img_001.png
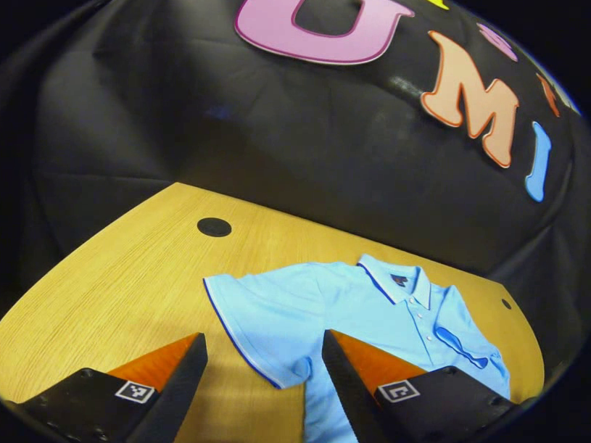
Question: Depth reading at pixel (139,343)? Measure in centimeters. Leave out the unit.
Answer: 12.8

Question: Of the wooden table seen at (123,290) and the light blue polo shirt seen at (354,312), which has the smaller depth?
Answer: wooden table

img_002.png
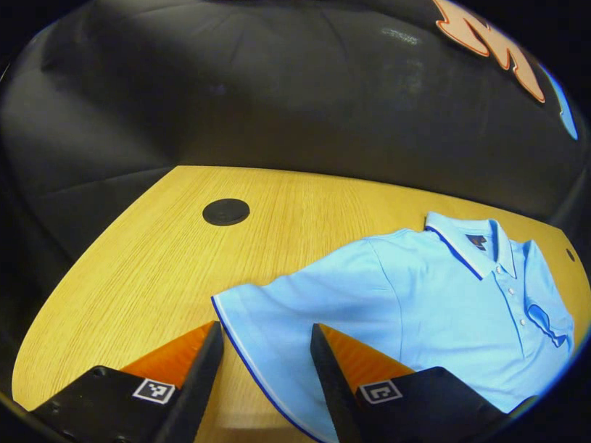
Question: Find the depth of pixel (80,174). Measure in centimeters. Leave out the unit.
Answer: 29.5

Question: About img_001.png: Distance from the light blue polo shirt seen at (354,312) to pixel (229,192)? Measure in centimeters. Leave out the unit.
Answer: 34.1

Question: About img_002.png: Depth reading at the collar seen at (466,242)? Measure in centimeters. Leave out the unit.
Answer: 23.8

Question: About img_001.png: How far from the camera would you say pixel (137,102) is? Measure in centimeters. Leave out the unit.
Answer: 30.9

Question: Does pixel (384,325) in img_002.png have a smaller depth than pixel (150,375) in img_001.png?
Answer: No

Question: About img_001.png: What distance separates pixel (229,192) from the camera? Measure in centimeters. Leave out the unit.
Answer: 44.8

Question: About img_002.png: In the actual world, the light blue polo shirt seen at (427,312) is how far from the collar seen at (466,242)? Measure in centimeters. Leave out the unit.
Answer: 15.0

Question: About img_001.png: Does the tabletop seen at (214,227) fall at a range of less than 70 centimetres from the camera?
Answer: Yes

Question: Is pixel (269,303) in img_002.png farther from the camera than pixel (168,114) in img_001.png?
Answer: No

